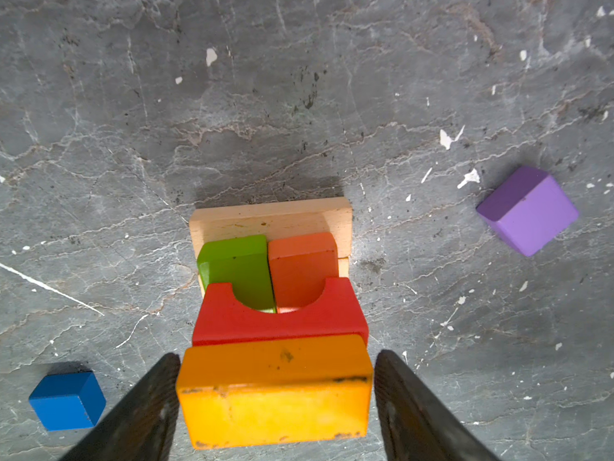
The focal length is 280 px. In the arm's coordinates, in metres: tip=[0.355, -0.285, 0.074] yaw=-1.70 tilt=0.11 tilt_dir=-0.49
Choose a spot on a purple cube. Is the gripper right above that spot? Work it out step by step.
Purple cube: at (528, 209)
Going straight down, the gripper lands at: (277, 371)
Error right in the image ~ 0.119 m
Error up in the image ~ 0.036 m
Image right, in the arm's axes = (cos(yaw), sin(yaw)) = (cos(-1.70), sin(-1.70)) = (-0.129, -0.992)
Image up, in the arm's axes = (-sin(yaw), cos(yaw)) = (0.992, -0.129)
Move = error right * image right + error up * image up = 0.119 * (-0.129, -0.992) + 0.036 * (0.992, -0.129) = (0.020, -0.123) m
Target = tip + move = (0.355, -0.285) + (0.020, -0.123) = (0.375, -0.408) m
Length of the move = sqrt(0.020**2 + (-0.123)**2) = 0.125 m
Lined up (within 0.02 m)? 0.125 >= 0.02, so no
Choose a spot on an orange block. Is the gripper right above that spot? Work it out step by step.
Orange block: at (302, 258)
Going straight down, the gripper lands at: (277, 371)
Error right in the image ~ 0.012 m
Error up in the image ~ 0.022 m
Image right, in the arm's axes = (cos(yaw), sin(yaw)) = (cos(-1.70), sin(-1.70)) = (-0.129, -0.992)
Image up, in the arm's axes = (-sin(yaw), cos(yaw)) = (0.992, -0.129)
Move = error right * image right + error up * image up = 0.012 * (-0.129, -0.992) + 0.022 * (0.992, -0.129) = (0.020, -0.015) m
Target = tip + move = (0.355, -0.285) + (0.020, -0.015) = (0.375, -0.300) m
Length of the move = sqrt(0.020**2 + (-0.015)**2) = 0.025 m
Lined up (within 0.02 m)? 0.025 >= 0.02, so no
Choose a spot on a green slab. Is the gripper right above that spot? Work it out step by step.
Green slab: at (231, 261)
Going straight down, the gripper lands at: (277, 371)
Error right in the image ~ -0.018 m
Error up in the image ~ 0.021 m
Image right, in the arm's axes = (cos(yaw), sin(yaw)) = (cos(-1.70), sin(-1.70)) = (-0.129, -0.992)
Image up, in the arm's axes = (-sin(yaw), cos(yaw)) = (0.992, -0.129)
Move = error right * image right + error up * image up = -0.018 * (-0.129, -0.992) + 0.021 * (0.992, -0.129) = (0.023, 0.015) m
Target = tip + move = (0.355, -0.285) + (0.023, 0.015) = (0.378, -0.270) m
Length of the move = sqrt(0.023**2 + 0.015**2) = 0.027 m
Lined up (within 0.02 m)? 0.027 >= 0.02, so no
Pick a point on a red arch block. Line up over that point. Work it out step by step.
Red arch block: at (228, 323)
Going straight down, the gripper lands at: (277, 371)
Error right in the image ~ -0.017 m
Error up in the image ~ 0.011 m
Image right, in the arm's axes = (cos(yaw), sin(yaw)) = (cos(-1.70), sin(-1.70)) = (-0.129, -0.992)
Image up, in the arm's axes = (-sin(yaw), cos(yaw)) = (0.992, -0.129)
Move = error right * image right + error up * image up = -0.017 * (-0.129, -0.992) + 0.011 * (0.992, -0.129) = (0.013, 0.015) m
Target = tip + move = (0.355, -0.285) + (0.013, 0.015) = (0.368, -0.270) m
Length of the move = sqrt(0.013**2 + 0.015**2) = 0.01985 m
Lined up before moving (within 0.02 m)? 0.01985 < 0.02, so yes
